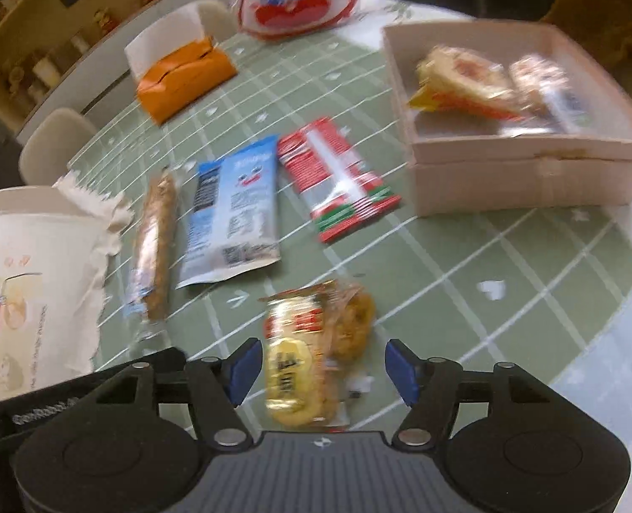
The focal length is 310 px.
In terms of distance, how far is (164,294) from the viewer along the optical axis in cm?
24.9

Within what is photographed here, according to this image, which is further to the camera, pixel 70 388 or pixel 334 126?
pixel 334 126

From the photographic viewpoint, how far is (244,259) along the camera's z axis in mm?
236

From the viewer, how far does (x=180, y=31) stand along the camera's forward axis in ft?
1.209

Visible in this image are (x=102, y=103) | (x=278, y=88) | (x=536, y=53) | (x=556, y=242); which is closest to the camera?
(x=556, y=242)

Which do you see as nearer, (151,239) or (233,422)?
(233,422)

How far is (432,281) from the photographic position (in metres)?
0.190

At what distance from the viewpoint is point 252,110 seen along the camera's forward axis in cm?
35.6

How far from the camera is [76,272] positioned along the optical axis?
0.948 feet

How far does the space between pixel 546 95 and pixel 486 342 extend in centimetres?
21.9

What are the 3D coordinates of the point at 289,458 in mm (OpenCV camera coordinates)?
(-5, 37, 49)

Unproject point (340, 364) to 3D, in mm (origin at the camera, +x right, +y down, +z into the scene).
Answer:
(14, 63, 174)

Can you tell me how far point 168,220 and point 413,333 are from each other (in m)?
0.243

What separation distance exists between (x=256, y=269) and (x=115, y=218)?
0.234m

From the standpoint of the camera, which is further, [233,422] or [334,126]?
[334,126]

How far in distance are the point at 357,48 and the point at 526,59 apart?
0.231 m

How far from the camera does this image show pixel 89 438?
43mm

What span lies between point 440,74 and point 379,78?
0.124m

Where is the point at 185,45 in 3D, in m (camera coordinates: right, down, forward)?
(-0.209, -0.339, 0.386)

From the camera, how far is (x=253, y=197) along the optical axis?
25.6cm

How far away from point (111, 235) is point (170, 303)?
6.48 inches

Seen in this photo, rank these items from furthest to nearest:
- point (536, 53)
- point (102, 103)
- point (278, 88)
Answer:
point (102, 103)
point (278, 88)
point (536, 53)

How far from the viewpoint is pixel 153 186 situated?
29.4 centimetres
